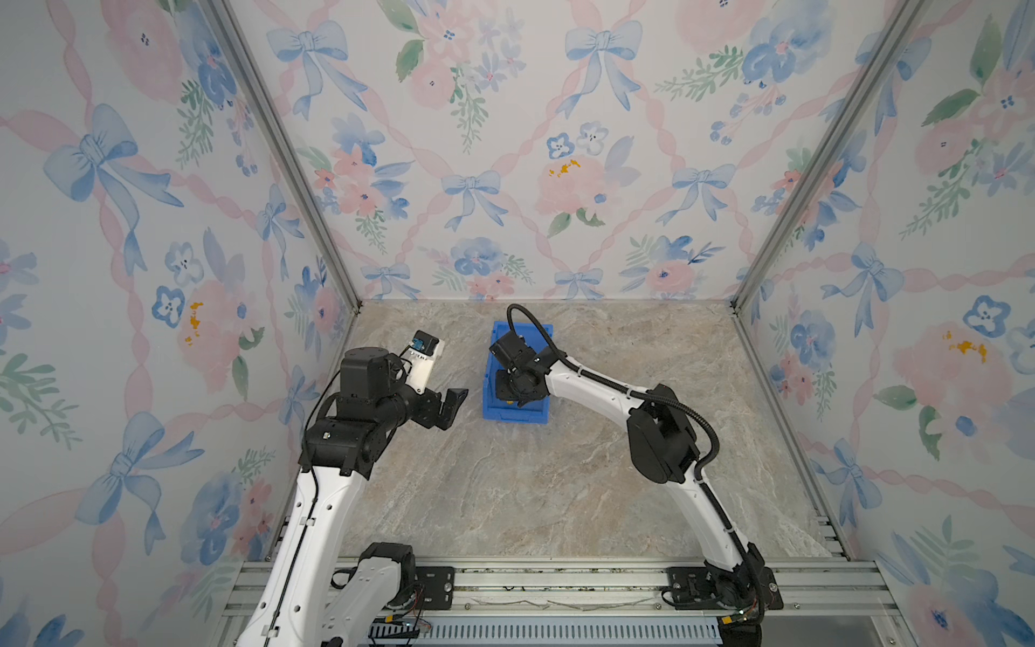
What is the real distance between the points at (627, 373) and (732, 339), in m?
0.339
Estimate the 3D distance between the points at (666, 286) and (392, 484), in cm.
92.7
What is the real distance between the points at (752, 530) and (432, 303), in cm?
98.4
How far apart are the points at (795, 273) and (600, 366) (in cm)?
54.0
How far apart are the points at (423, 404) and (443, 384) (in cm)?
41.6
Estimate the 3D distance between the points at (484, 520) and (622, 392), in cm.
43.2
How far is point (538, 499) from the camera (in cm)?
86.6
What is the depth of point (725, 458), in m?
0.925
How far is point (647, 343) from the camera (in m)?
1.132
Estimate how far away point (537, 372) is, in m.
0.717
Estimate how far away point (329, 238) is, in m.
1.064
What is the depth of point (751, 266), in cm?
114.9
